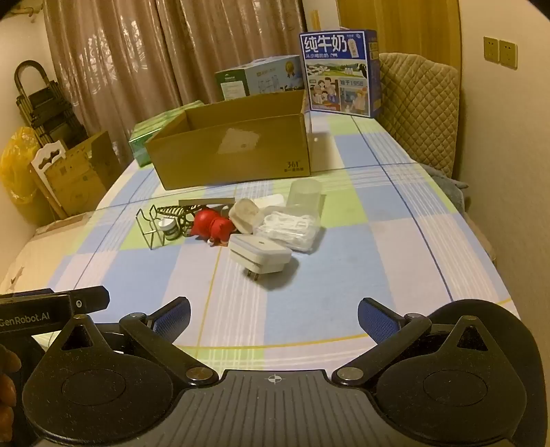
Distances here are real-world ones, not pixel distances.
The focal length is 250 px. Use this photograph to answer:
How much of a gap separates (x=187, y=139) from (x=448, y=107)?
89.2 centimetres

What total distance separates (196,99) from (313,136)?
48.17 inches

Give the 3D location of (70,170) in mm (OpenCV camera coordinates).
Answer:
(-1110, -368, 1040)

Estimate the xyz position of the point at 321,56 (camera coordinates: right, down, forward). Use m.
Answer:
(0.142, -0.548, 0.627)

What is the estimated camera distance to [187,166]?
0.50 meters

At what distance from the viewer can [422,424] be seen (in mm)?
36

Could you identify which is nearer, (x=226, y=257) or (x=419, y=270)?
(x=419, y=270)

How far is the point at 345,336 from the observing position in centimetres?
24.7

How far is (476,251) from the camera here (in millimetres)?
281

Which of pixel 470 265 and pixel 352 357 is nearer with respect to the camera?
pixel 352 357

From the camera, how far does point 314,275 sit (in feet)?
1.03

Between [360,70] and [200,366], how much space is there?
30.75 inches

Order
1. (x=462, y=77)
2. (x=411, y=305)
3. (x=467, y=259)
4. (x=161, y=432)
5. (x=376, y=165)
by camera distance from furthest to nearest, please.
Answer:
(x=462, y=77) → (x=376, y=165) → (x=467, y=259) → (x=411, y=305) → (x=161, y=432)

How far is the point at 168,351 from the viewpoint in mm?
66

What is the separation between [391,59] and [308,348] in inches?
34.79

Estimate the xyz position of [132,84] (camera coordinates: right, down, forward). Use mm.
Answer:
(-1000, -1080, 1371)

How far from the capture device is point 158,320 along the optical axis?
9.3 cm

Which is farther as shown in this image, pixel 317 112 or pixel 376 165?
pixel 317 112

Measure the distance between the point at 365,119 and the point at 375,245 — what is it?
1.709ft

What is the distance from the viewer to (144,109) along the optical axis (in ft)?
4.96

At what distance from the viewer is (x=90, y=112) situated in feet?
4.80

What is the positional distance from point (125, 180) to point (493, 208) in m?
1.26

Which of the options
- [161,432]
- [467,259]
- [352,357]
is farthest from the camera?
[467,259]
